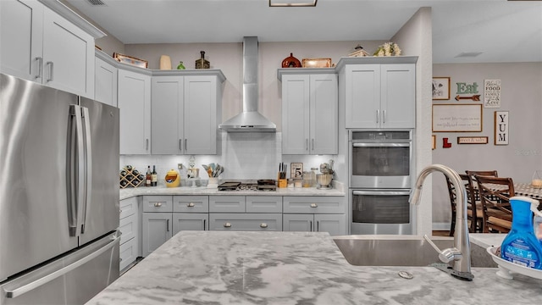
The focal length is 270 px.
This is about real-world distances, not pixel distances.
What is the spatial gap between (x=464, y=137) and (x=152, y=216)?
16.9ft

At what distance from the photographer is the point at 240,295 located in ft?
2.51

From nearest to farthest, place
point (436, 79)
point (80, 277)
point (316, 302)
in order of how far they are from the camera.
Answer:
point (316, 302) < point (80, 277) < point (436, 79)

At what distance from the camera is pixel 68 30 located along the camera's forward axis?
2.06 metres

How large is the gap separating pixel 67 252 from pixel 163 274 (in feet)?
3.98

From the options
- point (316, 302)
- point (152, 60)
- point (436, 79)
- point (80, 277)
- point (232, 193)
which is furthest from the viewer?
point (436, 79)

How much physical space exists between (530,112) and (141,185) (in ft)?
21.4

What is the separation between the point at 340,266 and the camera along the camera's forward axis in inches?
38.2

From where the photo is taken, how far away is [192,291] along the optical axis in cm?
78

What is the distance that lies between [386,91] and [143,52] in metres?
3.36

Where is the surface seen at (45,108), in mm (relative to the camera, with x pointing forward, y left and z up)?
(1515, 1277, 247)

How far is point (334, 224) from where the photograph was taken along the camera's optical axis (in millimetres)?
3084

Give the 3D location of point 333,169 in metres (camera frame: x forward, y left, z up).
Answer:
(3.64, -0.85, -0.24)

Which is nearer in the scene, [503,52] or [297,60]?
[297,60]

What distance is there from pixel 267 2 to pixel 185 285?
2.85 metres

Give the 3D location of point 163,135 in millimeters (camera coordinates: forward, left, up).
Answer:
(3512, 1405, 228)

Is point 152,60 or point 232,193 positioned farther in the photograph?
point 152,60

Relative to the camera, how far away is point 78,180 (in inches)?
66.0

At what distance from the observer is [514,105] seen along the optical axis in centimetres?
471

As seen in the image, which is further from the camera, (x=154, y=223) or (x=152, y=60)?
(x=152, y=60)

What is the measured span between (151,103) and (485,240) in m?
3.59

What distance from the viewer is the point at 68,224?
1643 millimetres

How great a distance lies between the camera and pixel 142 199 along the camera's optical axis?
10.5 ft
